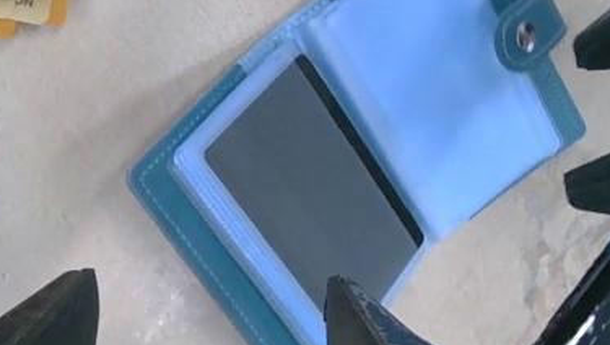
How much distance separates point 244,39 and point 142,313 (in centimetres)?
10.3

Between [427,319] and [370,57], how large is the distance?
11.0cm

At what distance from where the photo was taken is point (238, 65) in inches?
9.16

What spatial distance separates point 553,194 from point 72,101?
0.628ft

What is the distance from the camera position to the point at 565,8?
27.5cm

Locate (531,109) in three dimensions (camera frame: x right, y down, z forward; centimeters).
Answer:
(8.2, -2.3, 26.3)

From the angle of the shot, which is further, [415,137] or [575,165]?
[575,165]

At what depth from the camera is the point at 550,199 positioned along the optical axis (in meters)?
0.291

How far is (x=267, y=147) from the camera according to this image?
226 millimetres

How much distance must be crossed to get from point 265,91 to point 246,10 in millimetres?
31

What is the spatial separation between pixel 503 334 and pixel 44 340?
0.233 m

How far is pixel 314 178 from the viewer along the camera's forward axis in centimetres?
23.5

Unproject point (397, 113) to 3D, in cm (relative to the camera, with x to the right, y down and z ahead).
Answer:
(3.2, -2.1, 24.9)

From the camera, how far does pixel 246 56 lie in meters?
0.234

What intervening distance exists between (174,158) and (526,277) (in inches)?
6.39

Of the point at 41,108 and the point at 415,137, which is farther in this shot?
the point at 415,137

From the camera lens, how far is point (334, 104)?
23.8 cm

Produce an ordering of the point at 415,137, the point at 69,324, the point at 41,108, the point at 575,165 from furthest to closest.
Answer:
the point at 575,165, the point at 415,137, the point at 41,108, the point at 69,324

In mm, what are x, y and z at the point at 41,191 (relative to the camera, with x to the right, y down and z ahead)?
(-88, 6, 225)

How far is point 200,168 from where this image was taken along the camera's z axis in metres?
0.215

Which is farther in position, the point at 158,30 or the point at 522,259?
the point at 522,259

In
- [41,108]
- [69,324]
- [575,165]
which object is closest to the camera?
[69,324]

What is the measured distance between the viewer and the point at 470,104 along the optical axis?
256 mm
